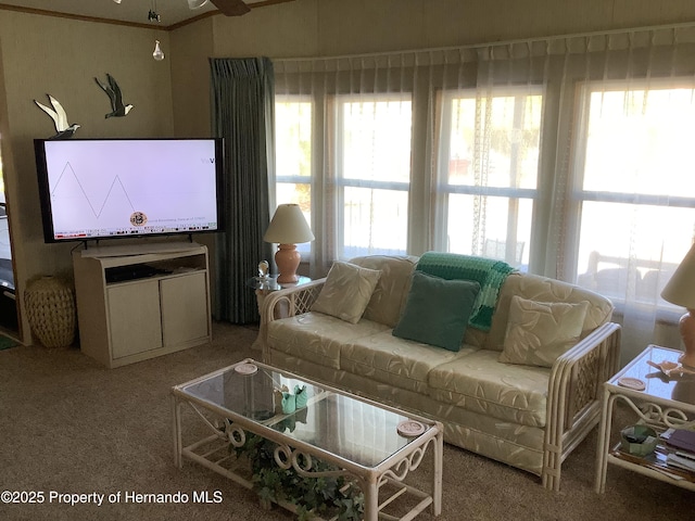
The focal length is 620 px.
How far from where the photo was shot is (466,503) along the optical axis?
2781 millimetres

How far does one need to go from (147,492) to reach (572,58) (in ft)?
10.6

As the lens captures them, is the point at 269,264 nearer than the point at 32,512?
No

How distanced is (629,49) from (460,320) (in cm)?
174

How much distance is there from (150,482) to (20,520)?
0.55 m

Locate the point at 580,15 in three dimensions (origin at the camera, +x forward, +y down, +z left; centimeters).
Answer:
(354, -140, -133)

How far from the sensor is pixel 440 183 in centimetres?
423

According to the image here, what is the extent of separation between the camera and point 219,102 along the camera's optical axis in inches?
196

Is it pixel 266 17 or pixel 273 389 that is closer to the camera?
pixel 273 389

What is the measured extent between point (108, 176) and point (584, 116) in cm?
321

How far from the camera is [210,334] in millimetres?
4918

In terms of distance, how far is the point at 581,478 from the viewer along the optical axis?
117 inches

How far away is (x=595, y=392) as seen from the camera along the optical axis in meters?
3.36

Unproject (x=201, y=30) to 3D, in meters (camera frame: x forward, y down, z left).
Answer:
(4.97, -1.84, 1.17)

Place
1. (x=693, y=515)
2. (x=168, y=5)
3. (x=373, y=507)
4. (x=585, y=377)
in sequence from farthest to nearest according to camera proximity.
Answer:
(x=168, y=5) > (x=585, y=377) > (x=693, y=515) > (x=373, y=507)

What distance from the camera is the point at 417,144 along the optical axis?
431 centimetres

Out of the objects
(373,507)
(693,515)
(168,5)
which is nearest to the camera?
(373,507)

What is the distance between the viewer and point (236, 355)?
4625 mm

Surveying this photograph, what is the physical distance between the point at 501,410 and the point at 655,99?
1.86 metres

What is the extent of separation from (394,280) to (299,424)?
5.00ft

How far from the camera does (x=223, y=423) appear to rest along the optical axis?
3.17 meters

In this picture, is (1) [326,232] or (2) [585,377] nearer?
(2) [585,377]

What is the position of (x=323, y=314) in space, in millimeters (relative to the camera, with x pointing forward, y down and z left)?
(4168, 361, 164)
